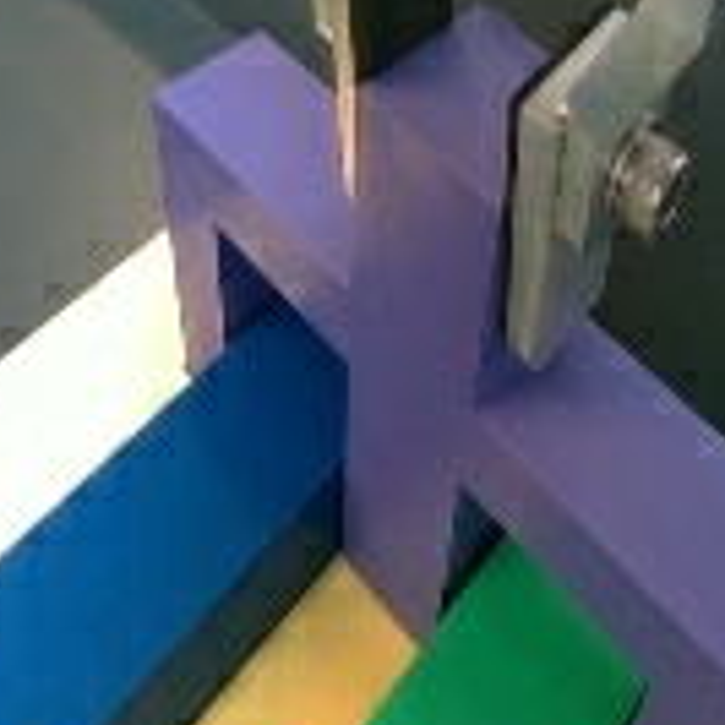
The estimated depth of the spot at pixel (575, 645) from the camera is 6.6 inches.
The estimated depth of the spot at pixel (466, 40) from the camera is 5.4 inches.
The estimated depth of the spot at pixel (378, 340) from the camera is 6.0 inches.
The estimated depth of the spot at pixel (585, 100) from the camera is 4.2 inches.
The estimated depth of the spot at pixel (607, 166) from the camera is 4.2 inches.
